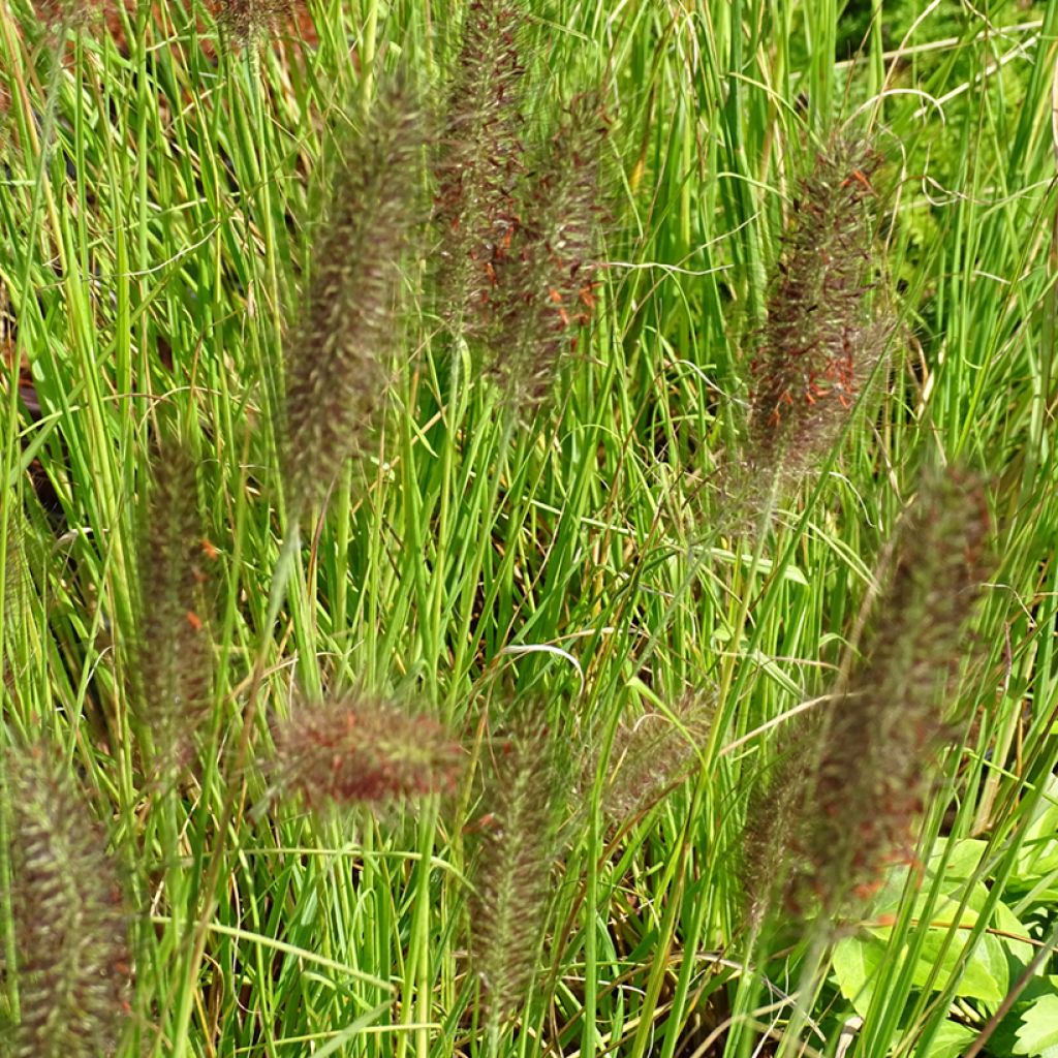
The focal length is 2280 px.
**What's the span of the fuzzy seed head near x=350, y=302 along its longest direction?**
125 millimetres

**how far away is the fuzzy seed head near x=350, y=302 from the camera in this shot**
648 millimetres

